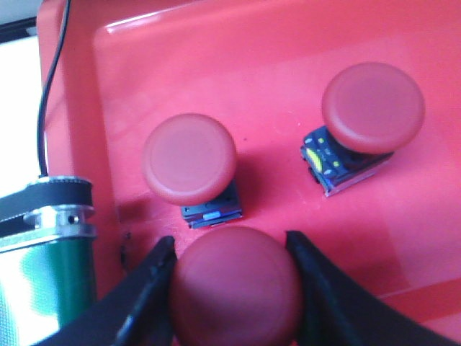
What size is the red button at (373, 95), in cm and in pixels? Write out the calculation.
Physical size ≈ 3.8 cm
Edge pixels: (373, 63), (373, 153)
Size in pixels = 153 - 63 = 90 px
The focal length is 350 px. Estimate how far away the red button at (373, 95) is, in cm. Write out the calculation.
Depth = focal length × physical size / size in pixels = 350 × 3.8 / 90 = 14.8 cm
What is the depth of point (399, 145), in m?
0.135
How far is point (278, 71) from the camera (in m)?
0.235
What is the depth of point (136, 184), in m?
0.217
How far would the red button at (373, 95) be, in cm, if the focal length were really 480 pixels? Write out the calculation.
Depth = focal length × physical size / size in pixels = 480 × 3.8 / 90 = 20.3 cm
